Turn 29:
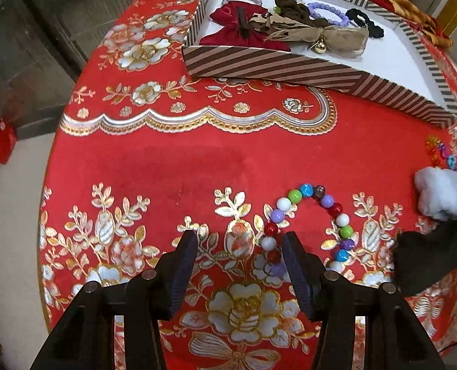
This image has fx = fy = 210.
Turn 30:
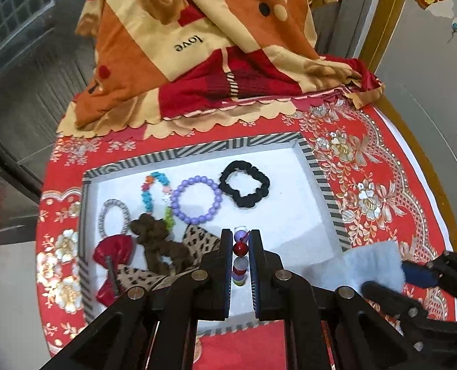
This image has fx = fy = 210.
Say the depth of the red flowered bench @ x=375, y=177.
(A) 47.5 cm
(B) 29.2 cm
(B) 29.2 cm
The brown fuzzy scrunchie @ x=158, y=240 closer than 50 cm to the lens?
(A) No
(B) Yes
(B) Yes
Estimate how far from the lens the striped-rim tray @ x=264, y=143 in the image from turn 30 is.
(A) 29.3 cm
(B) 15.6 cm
(A) 29.3 cm
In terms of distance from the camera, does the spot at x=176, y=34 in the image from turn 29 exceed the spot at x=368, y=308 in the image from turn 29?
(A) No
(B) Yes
(B) Yes
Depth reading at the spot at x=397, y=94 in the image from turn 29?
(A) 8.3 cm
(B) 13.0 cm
(B) 13.0 cm
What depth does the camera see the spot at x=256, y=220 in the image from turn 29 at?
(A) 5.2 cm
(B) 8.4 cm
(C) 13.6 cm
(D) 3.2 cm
(C) 13.6 cm
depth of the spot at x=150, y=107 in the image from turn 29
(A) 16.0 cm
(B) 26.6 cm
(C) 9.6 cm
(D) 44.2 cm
(A) 16.0 cm
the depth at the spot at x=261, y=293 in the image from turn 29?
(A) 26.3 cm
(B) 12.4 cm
(B) 12.4 cm
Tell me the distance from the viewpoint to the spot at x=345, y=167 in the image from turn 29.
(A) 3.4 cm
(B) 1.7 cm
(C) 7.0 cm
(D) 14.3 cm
(D) 14.3 cm
